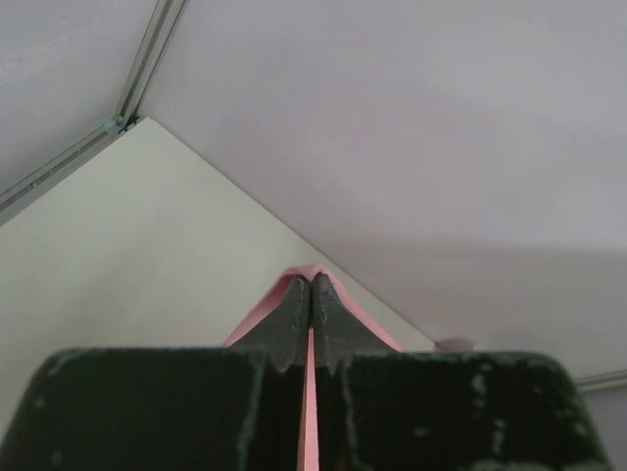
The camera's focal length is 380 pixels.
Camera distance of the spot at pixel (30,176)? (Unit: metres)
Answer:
It's roughly 0.60 metres from the lens.
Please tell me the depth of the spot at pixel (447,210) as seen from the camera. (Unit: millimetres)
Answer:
700 millimetres, roughly.
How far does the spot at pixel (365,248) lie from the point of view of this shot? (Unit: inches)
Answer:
Somewhere near 33 inches.
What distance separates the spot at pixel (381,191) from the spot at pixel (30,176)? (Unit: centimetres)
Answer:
The distance is about 61 centimetres.
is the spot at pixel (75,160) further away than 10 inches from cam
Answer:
yes
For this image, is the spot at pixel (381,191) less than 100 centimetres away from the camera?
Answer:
yes
